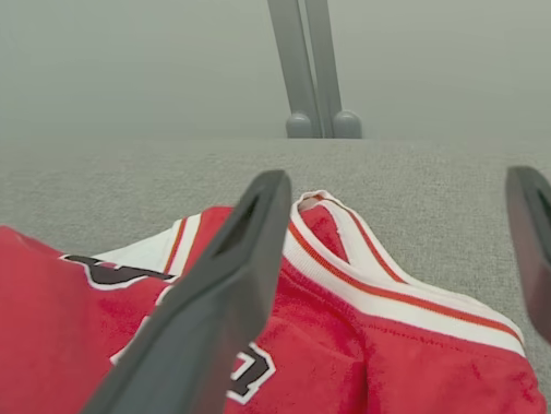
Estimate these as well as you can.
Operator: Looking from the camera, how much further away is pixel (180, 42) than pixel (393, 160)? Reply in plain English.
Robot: Pixel (180, 42) sits 36.2 cm further back.
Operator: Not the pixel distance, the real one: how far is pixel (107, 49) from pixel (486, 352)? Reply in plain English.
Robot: That's roughly 72.7 cm.
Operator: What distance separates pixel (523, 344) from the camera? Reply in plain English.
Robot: It's about 23.1 cm away.
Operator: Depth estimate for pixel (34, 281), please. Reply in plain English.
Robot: It's 23.2 cm away.
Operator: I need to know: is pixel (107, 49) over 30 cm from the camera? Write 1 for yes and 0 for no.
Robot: 1
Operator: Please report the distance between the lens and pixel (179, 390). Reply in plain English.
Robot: Maybe 7.1 cm.
